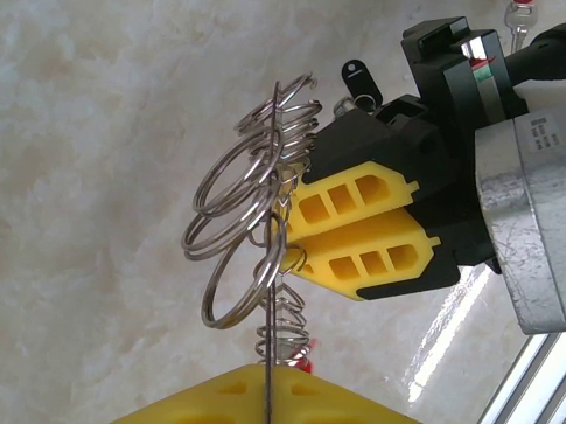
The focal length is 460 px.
Q1. Where along the depth axis is the black-headed key seen at (361, 80), counting from the camera? Round it.
A1. About 0.39 metres.

Q2. camera distance: pixel (148, 410) less than pixel (79, 101)?
A2. Yes.

Q3. Does pixel (334, 333) sit beyond the 0.5 metres mark from the camera?
A3. No.

Q4. Is pixel (489, 180) in excess of 0.2 metres from the lens?
A4. No.

